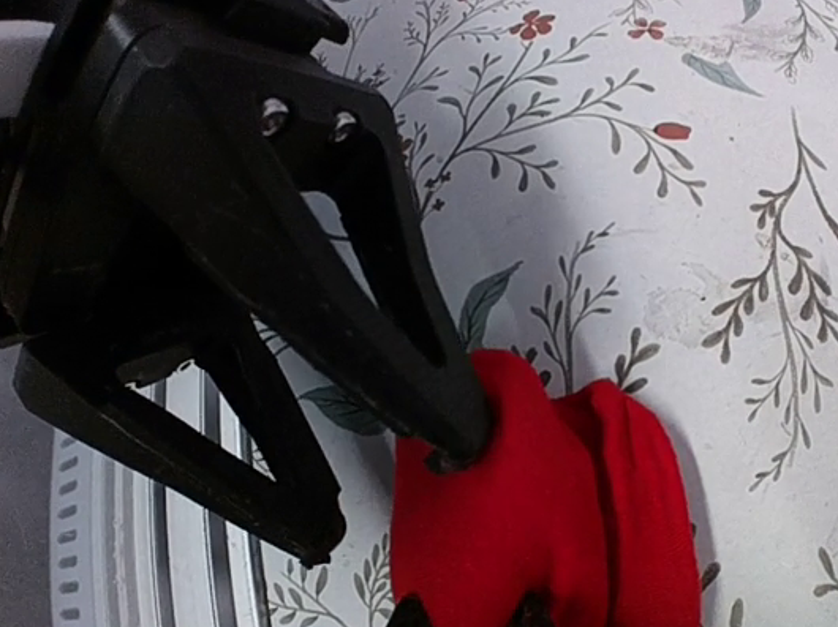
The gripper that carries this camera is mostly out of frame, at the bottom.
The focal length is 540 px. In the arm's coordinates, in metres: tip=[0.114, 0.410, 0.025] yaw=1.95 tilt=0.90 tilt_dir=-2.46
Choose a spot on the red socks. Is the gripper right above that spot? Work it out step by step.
Red socks: pixel (588, 536)
Where the gripper would land: (471, 616)
Gap right in the image ≈ 0.022 m
Gap up in the image ≈ 0.015 m
Image right, in the arm's axes = (cos(yaw), sin(yaw)) = (cos(1.95), sin(1.95)) = (-0.370, 0.929)
Image up, in the arm's axes = (-sin(yaw), cos(yaw)) = (-0.929, -0.370)
Move = gap right * image right + gap up * image up = 0.022 * (-0.370, 0.929) + 0.015 * (-0.929, -0.370) = (-0.022, 0.015) m
Target = tip + move = (0.114, 0.410) + (-0.022, 0.015) = (0.092, 0.425) m
Distance to move = sqrt((-0.022)^2 + 0.015^2) = 0.027 m
Lined up (within 0.02 m)? 0.027 >= 0.02, so no
